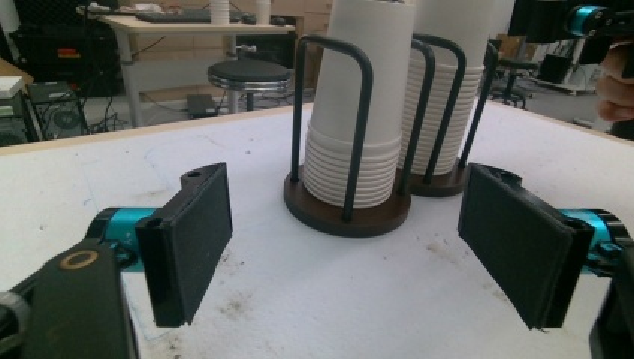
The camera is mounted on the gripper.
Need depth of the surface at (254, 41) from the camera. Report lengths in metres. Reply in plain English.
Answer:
The depth is 2.07 m.
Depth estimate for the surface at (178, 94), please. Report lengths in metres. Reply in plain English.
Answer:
Looks like 2.41 m.
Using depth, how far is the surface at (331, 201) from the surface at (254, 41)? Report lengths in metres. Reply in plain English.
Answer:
Best guess: 2.08 m.
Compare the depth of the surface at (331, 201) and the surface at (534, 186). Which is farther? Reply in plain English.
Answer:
I'd go with the surface at (534, 186).
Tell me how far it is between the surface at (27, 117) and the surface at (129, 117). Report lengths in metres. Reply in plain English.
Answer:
Roughly 0.78 m in a straight line.
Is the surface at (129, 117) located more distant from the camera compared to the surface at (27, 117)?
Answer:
yes
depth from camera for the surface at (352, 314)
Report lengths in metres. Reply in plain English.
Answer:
Somewhere near 0.18 m.
